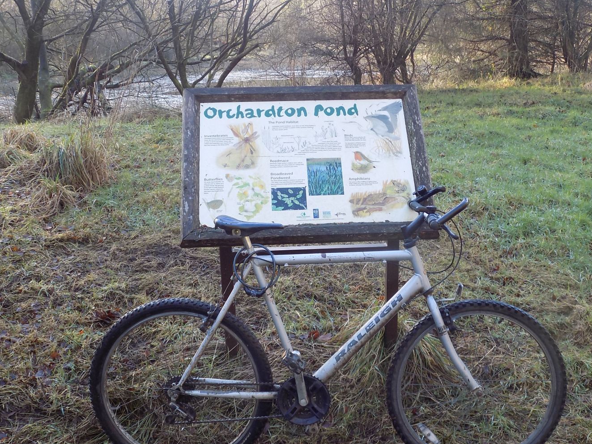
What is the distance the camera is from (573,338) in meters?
3.64

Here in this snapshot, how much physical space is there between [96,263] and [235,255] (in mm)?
2186

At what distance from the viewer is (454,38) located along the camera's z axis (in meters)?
13.2

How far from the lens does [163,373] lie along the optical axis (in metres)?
3.23

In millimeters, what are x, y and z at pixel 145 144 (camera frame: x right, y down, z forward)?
(-1967, -1022, 7698)

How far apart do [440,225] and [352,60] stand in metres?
9.66

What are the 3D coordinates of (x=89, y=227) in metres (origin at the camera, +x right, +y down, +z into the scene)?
(-1.79, 0.05, 5.13)

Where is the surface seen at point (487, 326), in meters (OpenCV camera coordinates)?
(1.04, 0.57, 3.08)

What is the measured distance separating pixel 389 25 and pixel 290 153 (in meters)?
9.03

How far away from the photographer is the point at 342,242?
327 centimetres

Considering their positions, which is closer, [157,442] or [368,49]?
[157,442]

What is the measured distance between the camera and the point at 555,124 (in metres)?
8.68

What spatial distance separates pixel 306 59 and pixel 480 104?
3.61 metres

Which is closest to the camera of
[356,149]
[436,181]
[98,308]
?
[356,149]

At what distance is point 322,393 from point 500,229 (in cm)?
296

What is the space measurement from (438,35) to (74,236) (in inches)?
401

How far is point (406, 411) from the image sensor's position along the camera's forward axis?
2989 mm

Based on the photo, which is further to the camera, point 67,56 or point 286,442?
point 67,56

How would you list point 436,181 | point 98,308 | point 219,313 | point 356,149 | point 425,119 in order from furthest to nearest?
point 425,119 > point 436,181 > point 98,308 > point 356,149 > point 219,313

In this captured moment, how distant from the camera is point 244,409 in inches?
118

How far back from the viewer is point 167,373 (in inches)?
128

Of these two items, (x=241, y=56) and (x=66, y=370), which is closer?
(x=66, y=370)

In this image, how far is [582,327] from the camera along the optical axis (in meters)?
3.68
